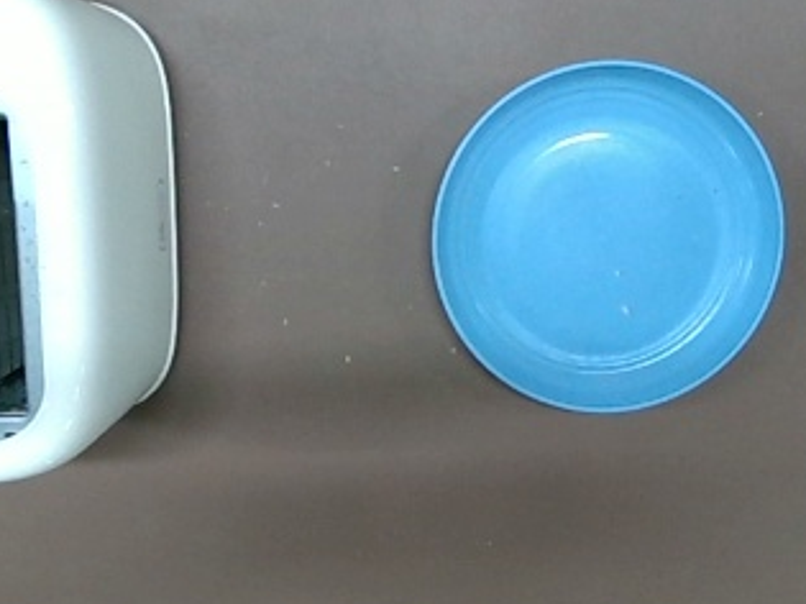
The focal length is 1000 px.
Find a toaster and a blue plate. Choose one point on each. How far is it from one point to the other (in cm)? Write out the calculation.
Toaster: pixel (21, 95), depth ≈ 40.9 cm
Blue plate: pixel (607, 216), depth ≈ 57.1 cm
Offset across the image ≈ 27.8 cm
Depth offset = 57.1 − 40.9 = 16.2 cm
Distance = √(offset across the image² + depth offset²) = √(27.8² + 16.2²) = 32.2 cm
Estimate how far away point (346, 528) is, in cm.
60.2
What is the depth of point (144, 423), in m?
0.593
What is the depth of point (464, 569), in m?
0.606
